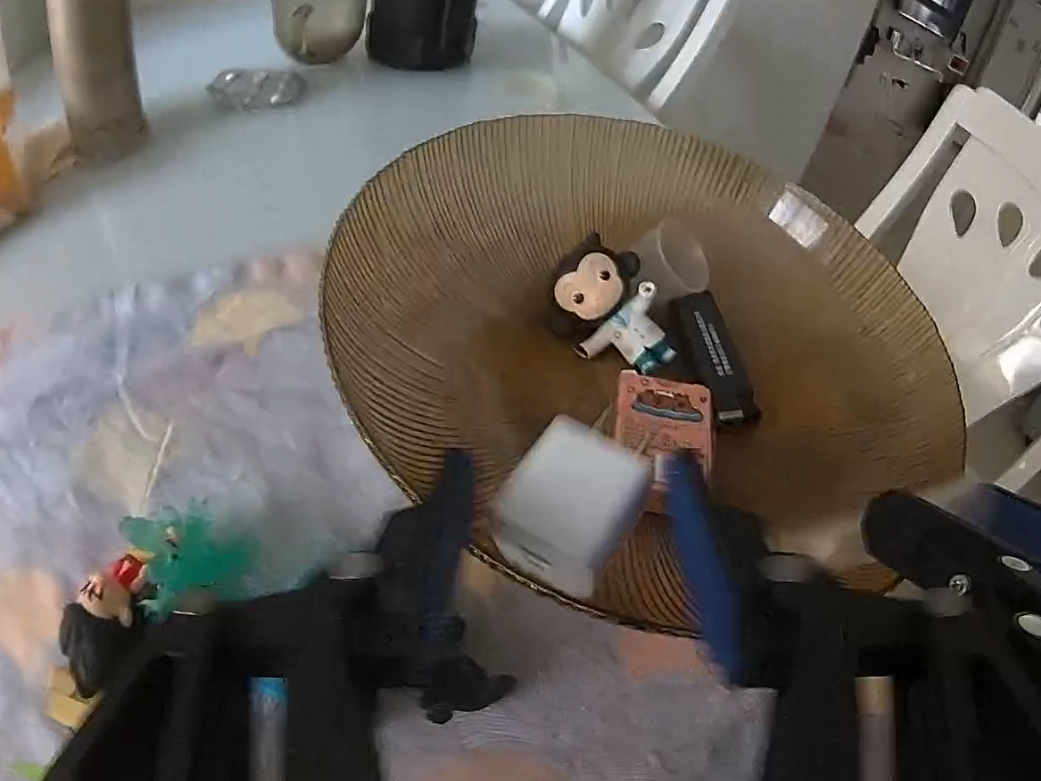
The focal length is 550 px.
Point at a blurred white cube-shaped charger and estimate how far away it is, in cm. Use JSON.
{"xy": [574, 503], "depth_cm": 9.7}
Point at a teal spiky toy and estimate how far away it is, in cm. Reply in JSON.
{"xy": [194, 552], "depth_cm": 13.6}
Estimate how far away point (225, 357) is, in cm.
21.5
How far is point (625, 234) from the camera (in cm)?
29.7
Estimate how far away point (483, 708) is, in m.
0.145
